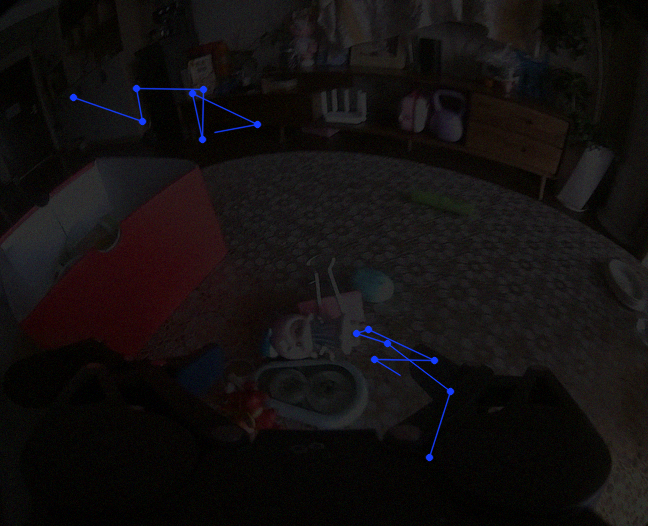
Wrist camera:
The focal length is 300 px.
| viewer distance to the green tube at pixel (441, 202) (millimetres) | 344 |
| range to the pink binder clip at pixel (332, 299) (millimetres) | 234 |
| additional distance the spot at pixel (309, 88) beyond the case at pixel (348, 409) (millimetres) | 1337 |
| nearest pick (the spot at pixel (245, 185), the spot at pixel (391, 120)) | spot at pixel (245, 185) |
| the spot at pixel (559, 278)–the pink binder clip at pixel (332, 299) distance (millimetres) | 258 |
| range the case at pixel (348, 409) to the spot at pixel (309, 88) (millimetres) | 1783 |
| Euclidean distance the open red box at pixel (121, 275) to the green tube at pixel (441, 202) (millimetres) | 351 |
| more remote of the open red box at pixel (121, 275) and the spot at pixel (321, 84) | spot at pixel (321, 84) |
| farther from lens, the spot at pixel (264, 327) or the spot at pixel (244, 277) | spot at pixel (244, 277) |
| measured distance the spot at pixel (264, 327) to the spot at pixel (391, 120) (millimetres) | 1640 |
